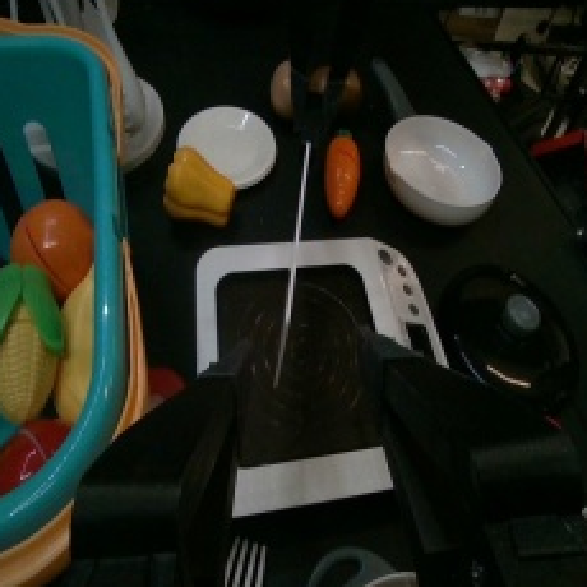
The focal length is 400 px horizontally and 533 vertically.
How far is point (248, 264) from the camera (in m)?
0.312
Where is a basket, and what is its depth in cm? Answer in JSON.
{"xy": [14, 82], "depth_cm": 25.4}
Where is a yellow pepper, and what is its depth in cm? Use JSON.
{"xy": [195, 190], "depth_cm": 33.8}
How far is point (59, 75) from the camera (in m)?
0.256
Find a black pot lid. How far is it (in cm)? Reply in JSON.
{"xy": [496, 327], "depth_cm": 32.3}
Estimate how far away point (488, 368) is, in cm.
30.5
